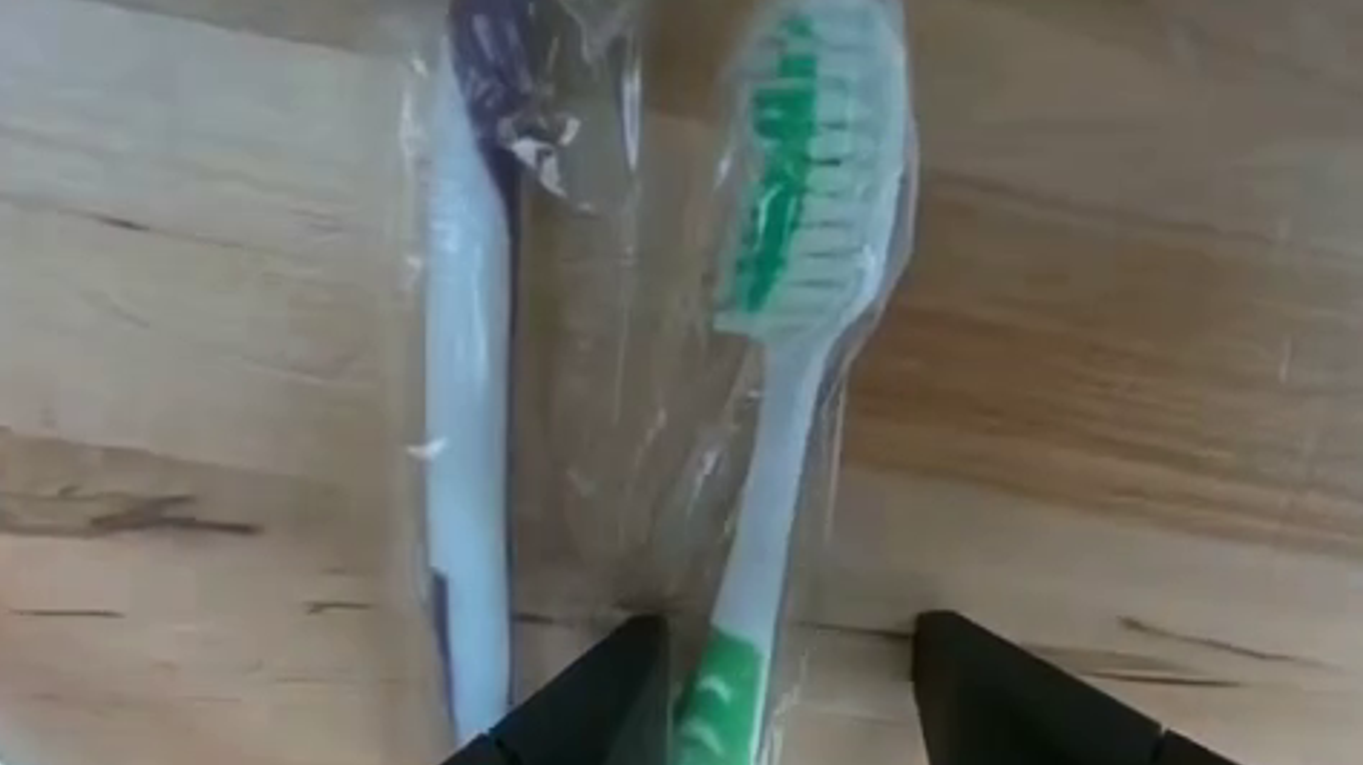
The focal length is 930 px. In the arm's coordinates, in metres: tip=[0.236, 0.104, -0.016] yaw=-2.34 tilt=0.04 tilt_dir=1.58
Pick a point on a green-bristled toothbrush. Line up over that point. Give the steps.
Green-bristled toothbrush: pixel (760, 516)
Spot straight below the gripper: (810, 641)
Gap right in the image ≈ -0.006 m
Gap up in the image ≈ 0.018 m
Image right, in the arm's axes = (cos(yaw), sin(yaw)) = (cos(-2.34), sin(-2.34)) = (-0.696, -0.718)
Image up, in the arm's axes = (-sin(yaw), cos(yaw)) = (0.718, -0.696)
Move = gap right · image right + gap up · image up = -0.006 · (-0.696, -0.718) + 0.018 · (0.718, -0.696) = (0.017, -0.008) m
Goal = tip + move = (0.236, 0.104) + (0.017, -0.008) = (0.253, 0.096) m
Distance to move = √(0.017² + (-0.008)²) = 0.019 m
Already lined up (within 0.02 m)? 0.019 < 0.02, so yes
